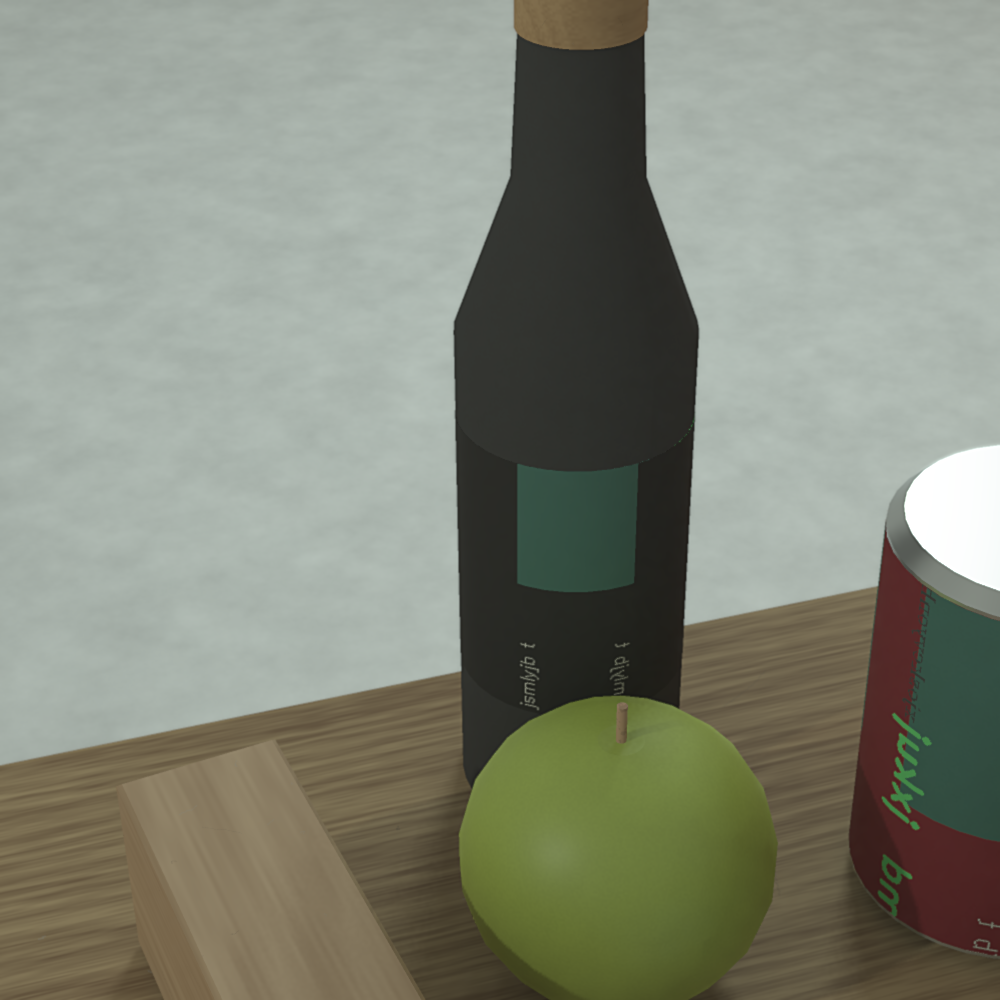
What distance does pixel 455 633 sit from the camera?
5.908 feet

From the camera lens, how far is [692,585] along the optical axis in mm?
1859

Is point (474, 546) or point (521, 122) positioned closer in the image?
point (521, 122)

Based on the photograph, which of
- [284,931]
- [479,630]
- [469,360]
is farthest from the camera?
[479,630]

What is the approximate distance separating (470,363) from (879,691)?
0.127 metres

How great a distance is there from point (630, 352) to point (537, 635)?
82 mm

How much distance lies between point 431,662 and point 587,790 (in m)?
1.312

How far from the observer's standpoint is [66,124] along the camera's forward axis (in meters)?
2.764

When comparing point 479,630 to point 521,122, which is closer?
point 521,122

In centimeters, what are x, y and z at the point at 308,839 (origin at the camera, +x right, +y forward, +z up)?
(-4.4, 46.5, -7.8)

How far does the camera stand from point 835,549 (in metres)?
1.905

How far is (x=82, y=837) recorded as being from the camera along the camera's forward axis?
1.789 feet

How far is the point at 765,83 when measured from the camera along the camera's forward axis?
112.94 inches

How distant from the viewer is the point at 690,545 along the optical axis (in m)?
1.913

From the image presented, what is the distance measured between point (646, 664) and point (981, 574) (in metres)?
0.101

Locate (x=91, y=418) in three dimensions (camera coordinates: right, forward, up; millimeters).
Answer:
(-425, 2114, 85)

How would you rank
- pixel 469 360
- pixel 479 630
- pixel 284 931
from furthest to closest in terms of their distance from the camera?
pixel 479 630
pixel 469 360
pixel 284 931

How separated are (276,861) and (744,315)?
188.5 cm

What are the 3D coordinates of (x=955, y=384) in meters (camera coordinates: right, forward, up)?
(0.485, 2.160, 0.123)

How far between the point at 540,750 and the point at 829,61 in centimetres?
260.3

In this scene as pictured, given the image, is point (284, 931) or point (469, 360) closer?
point (284, 931)

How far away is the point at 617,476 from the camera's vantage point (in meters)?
0.485

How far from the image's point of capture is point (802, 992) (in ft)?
1.631
